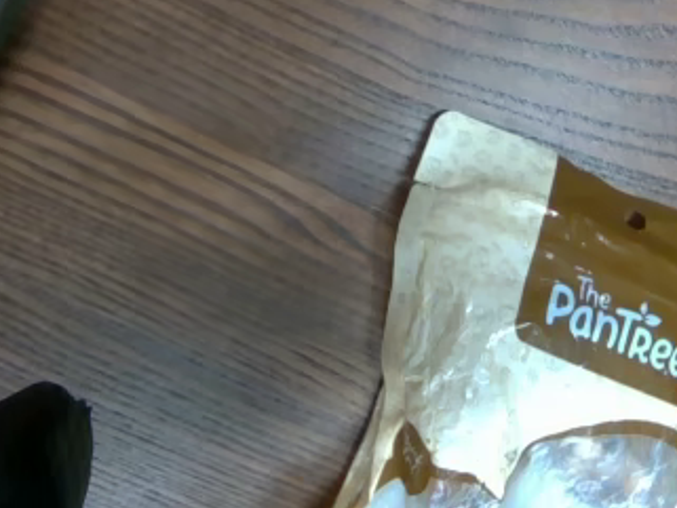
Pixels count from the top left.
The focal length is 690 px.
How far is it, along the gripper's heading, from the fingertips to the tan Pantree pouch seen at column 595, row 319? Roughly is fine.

0.10 metres.

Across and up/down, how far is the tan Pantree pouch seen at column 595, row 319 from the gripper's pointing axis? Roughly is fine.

Right: 0.06 metres and down: 0.06 metres.

